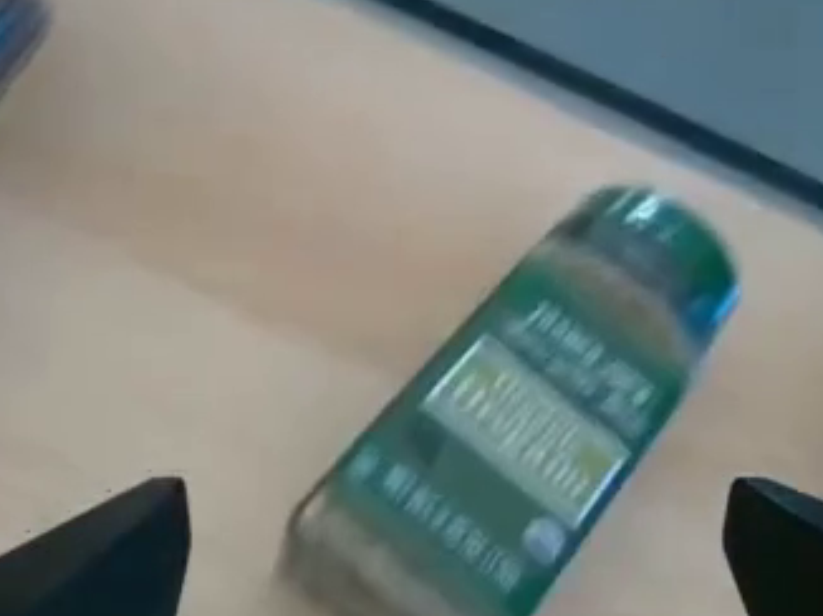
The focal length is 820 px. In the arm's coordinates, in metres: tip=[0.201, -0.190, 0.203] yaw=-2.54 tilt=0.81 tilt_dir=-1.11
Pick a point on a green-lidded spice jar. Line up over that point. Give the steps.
Green-lidded spice jar: pixel (440, 523)
Spot straight below the gripper: (429, 566)
Error right in the image ≈ 0.002 m
Error up in the image ≈ 0.007 m
Image right, in the arm's axes = (cos(yaw), sin(yaw)) = (cos(-2.54), sin(-2.54)) = (-0.824, -0.566)
Image up, in the arm's axes = (-sin(yaw), cos(yaw)) = (0.566, -0.824)
Move = error right × image right + error up × image up = 0.002 × (-0.824, -0.566) + 0.007 × (0.566, -0.824) = (0.002, -0.007) m
Goal = tip + move = (0.201, -0.190) + (0.002, -0.007) = (0.203, -0.197) m
Distance to move = √(0.002² + (-0.007)²) = 0.007 m
Lined up before moving (within 0.02 m)? 0.007 < 0.02, so yes
